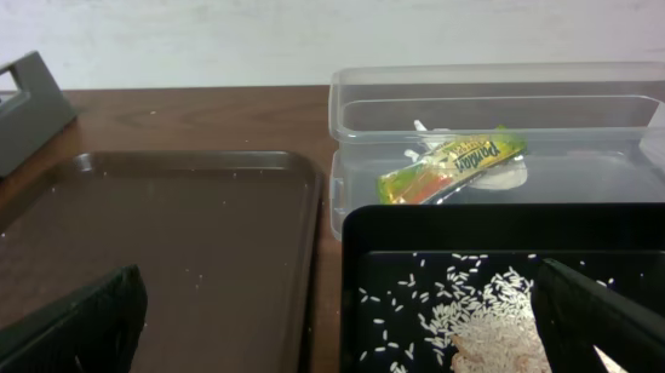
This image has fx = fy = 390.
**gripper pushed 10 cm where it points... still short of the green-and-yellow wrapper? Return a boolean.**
True

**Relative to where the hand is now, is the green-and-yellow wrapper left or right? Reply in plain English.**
Hmm, right.

